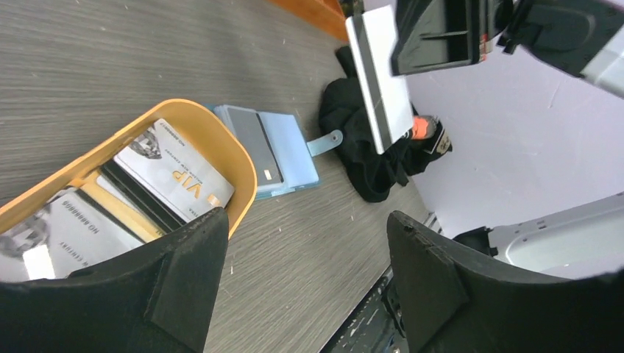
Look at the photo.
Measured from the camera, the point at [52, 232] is 0.172 meters away.
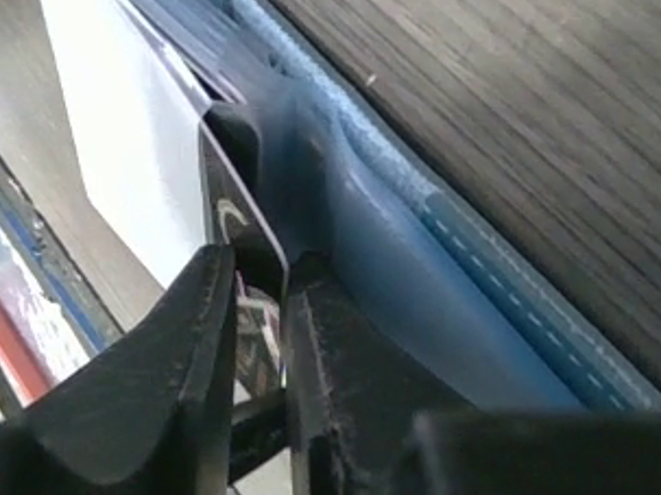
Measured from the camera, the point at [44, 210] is 0.399 meters away.
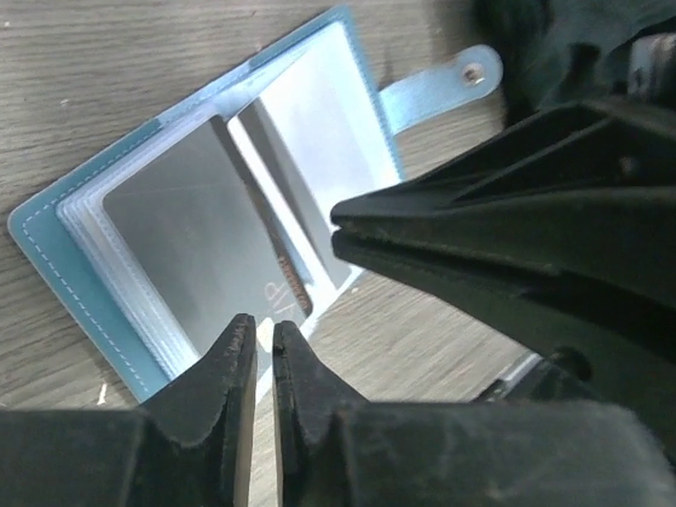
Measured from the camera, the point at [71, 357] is 0.148 meters away.
